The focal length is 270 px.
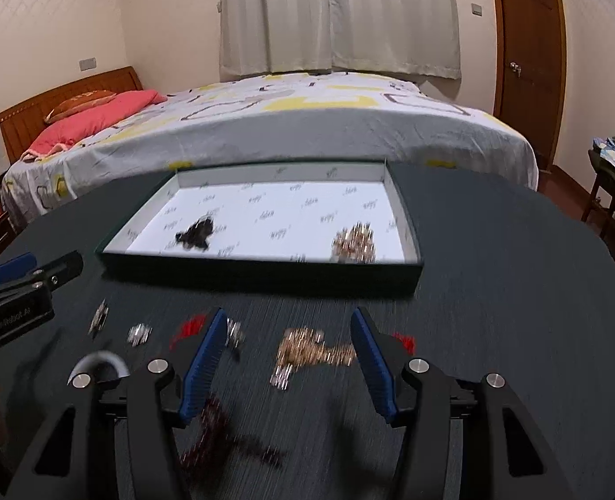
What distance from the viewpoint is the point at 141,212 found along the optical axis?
0.320 m

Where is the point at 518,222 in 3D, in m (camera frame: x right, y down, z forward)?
(0.300, -0.036, 0.300)

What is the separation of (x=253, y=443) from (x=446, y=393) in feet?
0.413

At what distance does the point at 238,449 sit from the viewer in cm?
13.1

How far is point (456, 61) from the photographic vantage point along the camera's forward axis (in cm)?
134.9

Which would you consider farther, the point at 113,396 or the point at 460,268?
the point at 460,268

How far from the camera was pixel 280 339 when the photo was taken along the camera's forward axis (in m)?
0.197

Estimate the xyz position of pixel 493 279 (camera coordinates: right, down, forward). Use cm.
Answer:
(18.7, 3.0, 22.6)

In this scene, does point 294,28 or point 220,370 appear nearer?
point 220,370

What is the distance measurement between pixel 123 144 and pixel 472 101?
2160mm

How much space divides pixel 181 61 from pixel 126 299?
2183 mm

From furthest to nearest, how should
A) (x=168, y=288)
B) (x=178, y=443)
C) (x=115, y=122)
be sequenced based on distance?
(x=115, y=122), (x=168, y=288), (x=178, y=443)

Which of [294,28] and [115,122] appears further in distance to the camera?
[294,28]

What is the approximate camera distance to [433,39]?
1273mm

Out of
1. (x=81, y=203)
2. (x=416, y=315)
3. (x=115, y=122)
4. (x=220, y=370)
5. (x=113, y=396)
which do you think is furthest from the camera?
(x=115, y=122)

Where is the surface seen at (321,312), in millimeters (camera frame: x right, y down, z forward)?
(12, 50, 215)

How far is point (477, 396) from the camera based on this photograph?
6.5 cm

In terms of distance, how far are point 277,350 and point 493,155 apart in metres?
0.584

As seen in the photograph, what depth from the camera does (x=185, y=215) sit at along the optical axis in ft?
1.123

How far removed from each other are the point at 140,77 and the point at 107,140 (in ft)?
5.557

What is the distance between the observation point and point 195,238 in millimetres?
283

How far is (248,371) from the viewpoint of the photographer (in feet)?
0.577

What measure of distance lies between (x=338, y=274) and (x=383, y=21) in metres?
1.870
